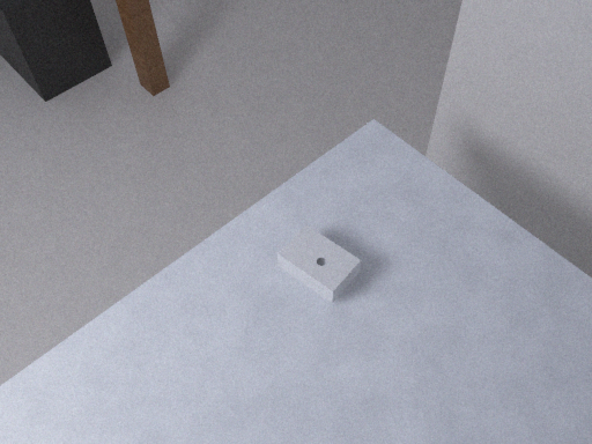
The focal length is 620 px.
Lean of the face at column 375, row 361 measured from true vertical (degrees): 90°
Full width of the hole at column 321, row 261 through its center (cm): 1.4 cm
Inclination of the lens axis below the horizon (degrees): 55°
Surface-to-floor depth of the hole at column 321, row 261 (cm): 2.0 cm
